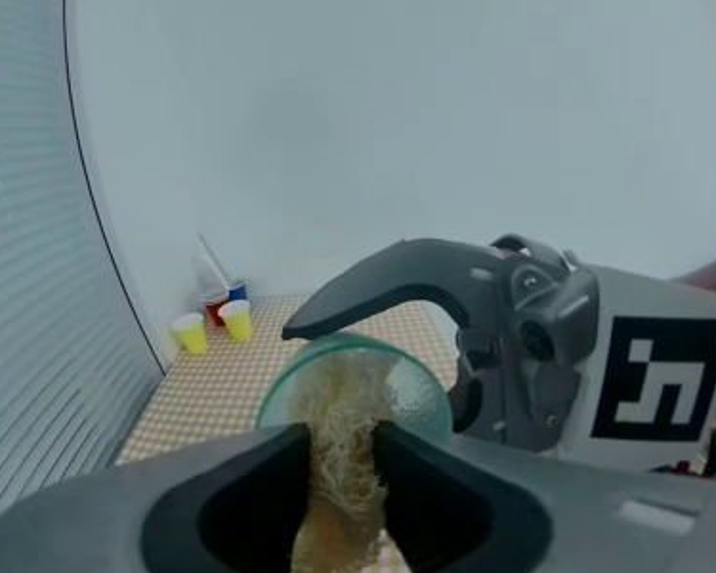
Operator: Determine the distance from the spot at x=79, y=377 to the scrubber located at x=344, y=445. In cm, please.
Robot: 51.1
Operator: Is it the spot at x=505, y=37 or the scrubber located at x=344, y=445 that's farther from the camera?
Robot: spot at x=505, y=37
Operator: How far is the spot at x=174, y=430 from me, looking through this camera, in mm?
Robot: 405
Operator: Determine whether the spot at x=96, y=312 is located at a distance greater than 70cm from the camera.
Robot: nope
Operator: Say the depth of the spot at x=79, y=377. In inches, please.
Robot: 13.2
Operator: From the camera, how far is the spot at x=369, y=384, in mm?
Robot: 108
